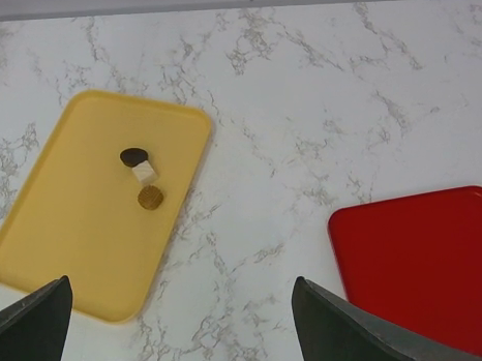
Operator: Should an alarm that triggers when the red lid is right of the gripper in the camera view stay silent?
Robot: no
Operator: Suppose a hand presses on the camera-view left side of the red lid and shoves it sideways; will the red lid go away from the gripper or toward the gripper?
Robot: away from the gripper
